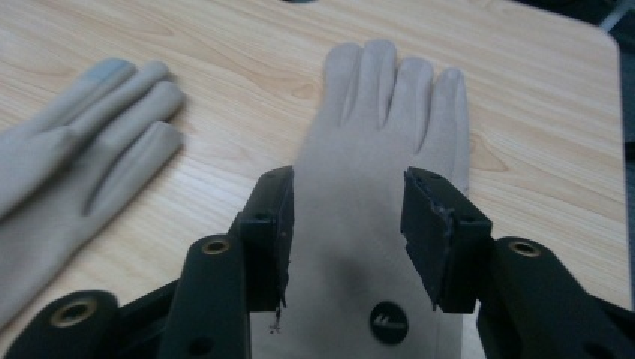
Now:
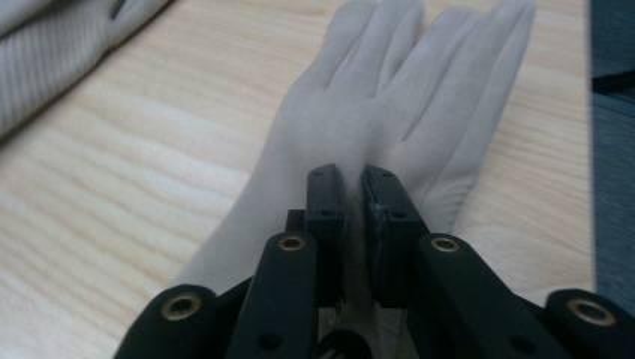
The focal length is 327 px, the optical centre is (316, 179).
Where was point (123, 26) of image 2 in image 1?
[98, 217]
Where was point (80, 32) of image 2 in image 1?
[45, 231]
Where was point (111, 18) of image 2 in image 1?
[84, 213]
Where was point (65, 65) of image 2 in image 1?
[21, 278]
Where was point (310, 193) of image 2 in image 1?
on the gripper
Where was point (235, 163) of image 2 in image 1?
out of view
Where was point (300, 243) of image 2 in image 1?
on the gripper
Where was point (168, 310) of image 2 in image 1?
on the gripper
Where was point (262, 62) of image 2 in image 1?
hidden
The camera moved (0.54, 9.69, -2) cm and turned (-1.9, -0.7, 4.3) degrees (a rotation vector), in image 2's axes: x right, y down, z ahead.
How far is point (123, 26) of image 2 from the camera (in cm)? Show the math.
Match in image 1: (98, 217)
Lens distortion: small
Corrected for the turn = (98, 217) rotated by (1.9, 0.7, -4.3) degrees = (108, 222)
Disparity in y = 222 - 26 = 196 px
Pixels from centre = 222 - 179 = 43 px
Depth = (focal length · move down - pixels from centre · move ahead) / disparity = (327 · 9.69 - 43 · (-2)) / 196 = (3168.63 - (-86)) / 196 = 3254.63 / 196 = 16.6 cm
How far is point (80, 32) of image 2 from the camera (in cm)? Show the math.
Match in image 1: (45, 231)
Lens distortion: small
Corrected for the turn = (45, 231) rotated by (1.9, 0.7, -4.3) degrees = (57, 239)
Disparity in y = 239 - 32 = 207 px
Pixels from centre = 239 - 179 = 60 px
Depth = (focal length · move down - pixels from centre · move ahead) / disparity = (327 · 9.69 - 60 · (-2)) / 207 = (3168.63 - (-120)) / 207 = 3288.63 / 207 = 15.9 cm
